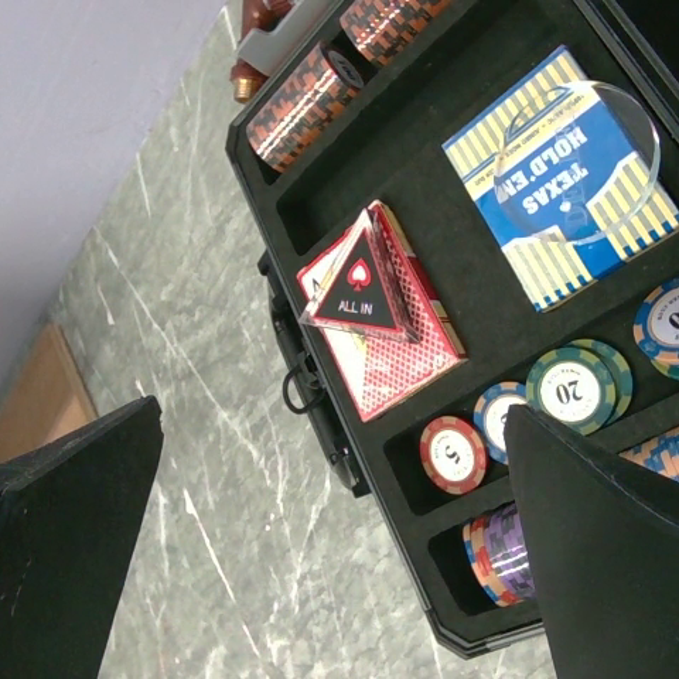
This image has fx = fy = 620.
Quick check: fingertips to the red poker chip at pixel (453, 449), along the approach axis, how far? 7.4 centimetres
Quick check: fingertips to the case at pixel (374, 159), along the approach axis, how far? 21.3 centimetres
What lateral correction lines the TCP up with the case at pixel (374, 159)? 1.6 centimetres to the right
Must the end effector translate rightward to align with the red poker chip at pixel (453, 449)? Yes
